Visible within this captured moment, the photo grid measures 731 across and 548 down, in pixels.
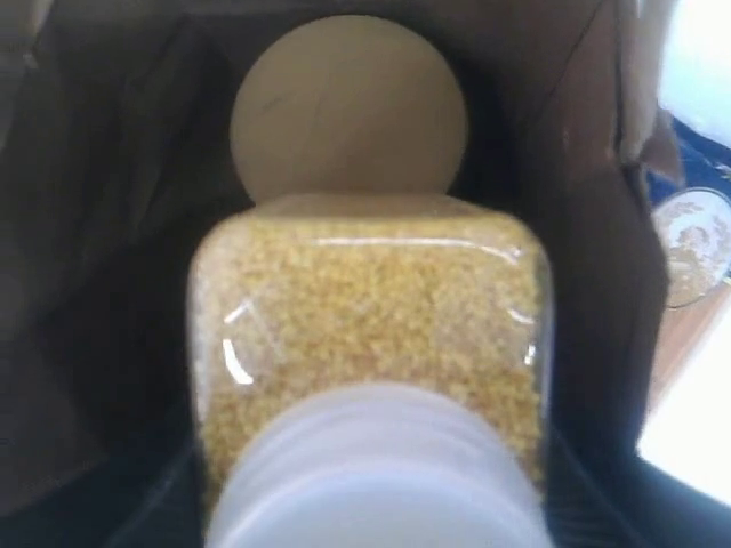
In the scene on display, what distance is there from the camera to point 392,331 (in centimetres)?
7.6

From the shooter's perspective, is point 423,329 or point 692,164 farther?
point 692,164

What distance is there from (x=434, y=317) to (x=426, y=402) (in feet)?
0.036

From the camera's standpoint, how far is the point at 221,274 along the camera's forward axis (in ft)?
0.249

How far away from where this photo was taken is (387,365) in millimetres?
76

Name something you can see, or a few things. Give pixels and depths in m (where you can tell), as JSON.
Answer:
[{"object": "yellow-grain bottle", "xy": [367, 330], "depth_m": 0.076}, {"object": "round gold-toned lid", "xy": [350, 107]}]

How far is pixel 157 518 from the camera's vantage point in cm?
6.4

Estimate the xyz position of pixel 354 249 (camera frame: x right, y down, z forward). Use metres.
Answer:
(-0.001, 0.000, 0.076)

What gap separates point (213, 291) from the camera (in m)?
0.076

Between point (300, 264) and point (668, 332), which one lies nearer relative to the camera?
point (300, 264)

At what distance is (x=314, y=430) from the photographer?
6.8cm

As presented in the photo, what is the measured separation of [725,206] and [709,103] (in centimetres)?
7.4

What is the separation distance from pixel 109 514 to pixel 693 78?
0.404 metres

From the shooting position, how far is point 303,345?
7.6 cm

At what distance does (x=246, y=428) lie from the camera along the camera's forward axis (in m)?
0.077

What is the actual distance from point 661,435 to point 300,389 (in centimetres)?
33.7

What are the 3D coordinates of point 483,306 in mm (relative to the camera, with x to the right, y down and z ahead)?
(16, 8, 76)
